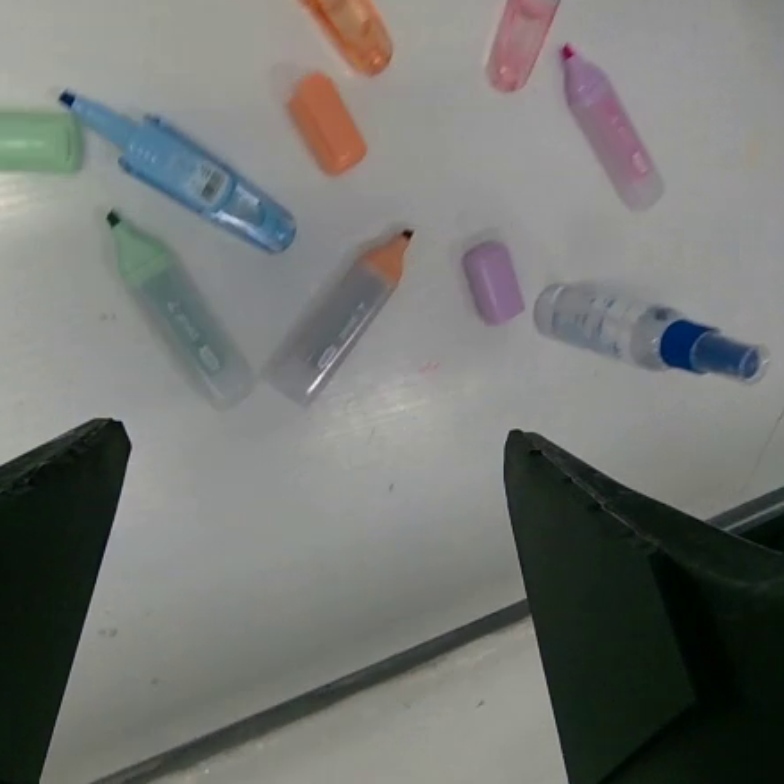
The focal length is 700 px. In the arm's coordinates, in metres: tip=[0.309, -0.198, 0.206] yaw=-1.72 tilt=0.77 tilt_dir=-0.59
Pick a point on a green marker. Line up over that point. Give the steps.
Green marker: at (150, 266)
Spot straight below the gripper: (172, 322)
Gap right in the picture ≈ -0.009 m
Gap up in the picture ≈ 0.025 m
Picture right, in the arm's axes = (cos(yaw), sin(yaw)) = (cos(-1.72), sin(-1.72)) = (-0.149, -0.989)
Picture up, in the arm's axes = (-sin(yaw), cos(yaw)) = (0.989, -0.149)
Move = gap right × picture right + gap up × picture up = -0.009 × (-0.149, -0.989) + 0.025 × (0.989, -0.149) = (0.026, 0.005) m
Goal = tip + move = (0.309, -0.198) + (0.026, 0.005) = (0.335, -0.193) m
Distance to move = √(0.026² + 0.005²) = 0.026 m
Already lined up (within 0.02 m)? 0.026 ≥ 0.02, so no
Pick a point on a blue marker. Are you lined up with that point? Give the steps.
Blue marker: at (163, 158)
Spot straight below the gripper: (172, 322)
Gap right in the picture ≈ -0.002 m
Gap up in the picture ≈ 0.072 m
Picture right, in the arm's axes = (cos(yaw), sin(yaw)) = (cos(-1.72), sin(-1.72)) = (-0.149, -0.989)
Picture up, in the arm's axes = (-sin(yaw), cos(yaw)) = (0.989, -0.149)
Move = gap right × picture right + gap up × picture up = -0.002 × (-0.149, -0.989) + 0.072 × (0.989, -0.149) = (0.072, -0.009) m
Goal = tip + move = (0.309, -0.198) + (0.072, -0.009) = (0.381, -0.207) m
Distance to move = √(0.072² + (-0.009)²) = 0.073 m
Lined up (within 0.02 m)? 0.073 ≥ 0.02, so no
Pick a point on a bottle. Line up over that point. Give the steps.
Bottle: at (647, 336)
Spot straight below the gripper: (172, 322)
Gap right in the picture ≈ 0.204 m
Gap up in the picture ≈ -0.006 m
Picture right, in the arm's axes = (cos(yaw), sin(yaw)) = (cos(-1.72), sin(-1.72)) = (-0.149, -0.989)
Picture up, in the arm's axes = (-sin(yaw), cos(yaw)) = (0.989, -0.149)
Move = gap right × picture right + gap up × picture up = 0.204 × (-0.149, -0.989) + (-0.006) × (0.989, -0.149) = (-0.036, -0.201) m
Goal = tip + move = (0.309, -0.198) + (-0.036, -0.201) = (0.273, -0.399) m
Distance to move = √((-0.036)² + (-0.201)²) = 0.204 m
Already lined up (within 0.02 m)? 0.204 ≥ 0.02, so no
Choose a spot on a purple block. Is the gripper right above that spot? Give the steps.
Purple block: at (488, 265)
Spot straight below the gripper: (172, 322)
Gap right in the picture ≈ 0.161 m
Gap up in the picture ≈ 0.023 m
Picture right, in the arm's axes = (cos(yaw), sin(yaw)) = (cos(-1.72), sin(-1.72)) = (-0.149, -0.989)
Picture up, in the arm's axes = (-sin(yaw), cos(yaw)) = (0.989, -0.149)
Move = gap right × picture right + gap up × picture up = 0.161 × (-0.149, -0.989) + 0.023 × (0.989, -0.149) = (-0.001, -0.163) m
Goal = tip + move = (0.309, -0.198) + (-0.001, -0.163) = (0.308, -0.361) m
Distance to move = √((-0.001)² + (-0.163)²) = 0.163 m
Lined up (within 0.02 m)? 0.163 ≥ 0.02, so no
